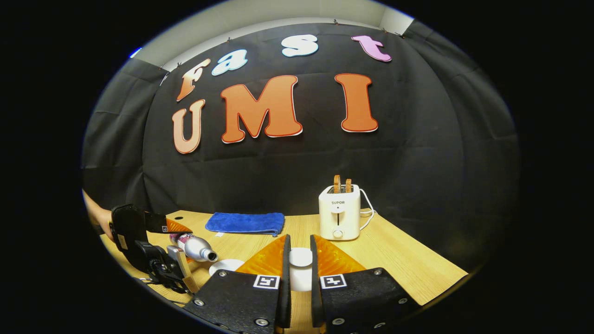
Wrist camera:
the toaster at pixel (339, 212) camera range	36.7cm
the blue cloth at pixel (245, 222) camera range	54.4cm
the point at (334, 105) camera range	51.7cm
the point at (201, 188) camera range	64.5cm
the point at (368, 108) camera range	49.2cm
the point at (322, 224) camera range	40.7cm
